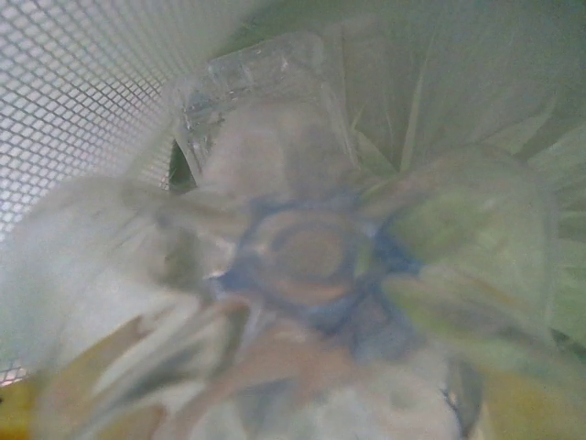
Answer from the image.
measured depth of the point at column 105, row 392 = 0.07m.
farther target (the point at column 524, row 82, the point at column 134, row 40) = The point at column 134, row 40.
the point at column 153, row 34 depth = 0.17m.
